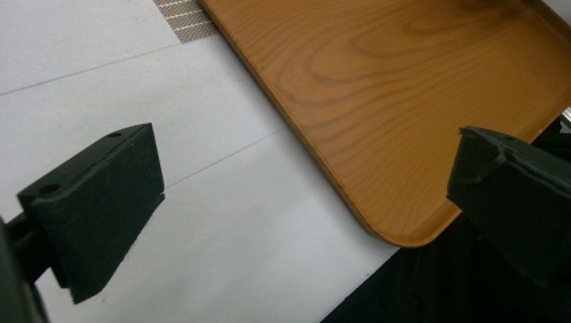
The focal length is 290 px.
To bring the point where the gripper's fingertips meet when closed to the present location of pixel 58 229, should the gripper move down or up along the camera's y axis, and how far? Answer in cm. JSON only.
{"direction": "down", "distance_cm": 1.7}

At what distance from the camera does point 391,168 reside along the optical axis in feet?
0.675

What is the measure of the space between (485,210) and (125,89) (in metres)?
0.192

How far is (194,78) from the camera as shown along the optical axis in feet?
0.645

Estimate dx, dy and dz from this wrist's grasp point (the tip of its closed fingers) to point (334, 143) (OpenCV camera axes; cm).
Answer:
(2.9, -0.8, 9.4)

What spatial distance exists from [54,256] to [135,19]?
19.9 centimetres

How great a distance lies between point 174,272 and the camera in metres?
0.146

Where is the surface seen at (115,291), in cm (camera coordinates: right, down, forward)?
(-8.0, 6.1, 13.6)

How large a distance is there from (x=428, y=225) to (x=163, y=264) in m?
0.161

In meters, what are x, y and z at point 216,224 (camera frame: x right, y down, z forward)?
(-0.038, 0.034, 0.161)

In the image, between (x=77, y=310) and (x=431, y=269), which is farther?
(x=431, y=269)

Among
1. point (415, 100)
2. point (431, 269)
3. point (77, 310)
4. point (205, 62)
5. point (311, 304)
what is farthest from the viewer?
point (415, 100)

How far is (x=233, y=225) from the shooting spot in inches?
6.43

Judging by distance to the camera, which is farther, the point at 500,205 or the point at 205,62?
the point at 205,62

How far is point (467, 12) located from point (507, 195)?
333mm

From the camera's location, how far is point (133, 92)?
181 millimetres

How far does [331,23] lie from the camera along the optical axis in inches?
9.86

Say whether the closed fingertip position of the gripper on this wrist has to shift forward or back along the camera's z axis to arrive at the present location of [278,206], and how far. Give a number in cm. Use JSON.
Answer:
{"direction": "forward", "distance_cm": 6.8}

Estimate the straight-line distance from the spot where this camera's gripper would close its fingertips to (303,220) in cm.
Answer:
7.9

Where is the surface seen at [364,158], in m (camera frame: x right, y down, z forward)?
(0.054, -0.003, 0.203)

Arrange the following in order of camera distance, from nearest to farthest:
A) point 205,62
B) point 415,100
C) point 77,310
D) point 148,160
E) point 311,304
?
point 148,160 < point 77,310 < point 311,304 < point 205,62 < point 415,100

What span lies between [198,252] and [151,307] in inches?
1.26

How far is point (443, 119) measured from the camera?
239mm

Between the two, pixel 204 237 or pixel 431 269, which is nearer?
pixel 204 237

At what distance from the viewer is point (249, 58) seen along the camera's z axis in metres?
0.206

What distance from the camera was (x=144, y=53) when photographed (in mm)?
194

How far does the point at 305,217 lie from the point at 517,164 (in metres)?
0.124
